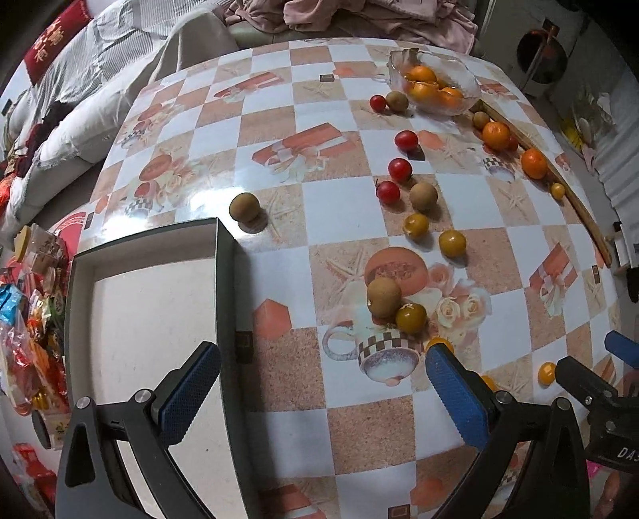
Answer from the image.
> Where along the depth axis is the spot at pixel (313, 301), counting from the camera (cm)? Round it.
About 19 cm
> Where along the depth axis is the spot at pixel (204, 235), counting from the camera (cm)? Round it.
About 19 cm
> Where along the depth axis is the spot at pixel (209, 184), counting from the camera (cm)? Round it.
About 22 cm
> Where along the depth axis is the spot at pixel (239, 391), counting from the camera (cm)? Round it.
About 17 cm
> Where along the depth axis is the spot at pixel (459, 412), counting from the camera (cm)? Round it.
About 7 cm
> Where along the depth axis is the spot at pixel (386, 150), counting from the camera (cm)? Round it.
About 22 cm
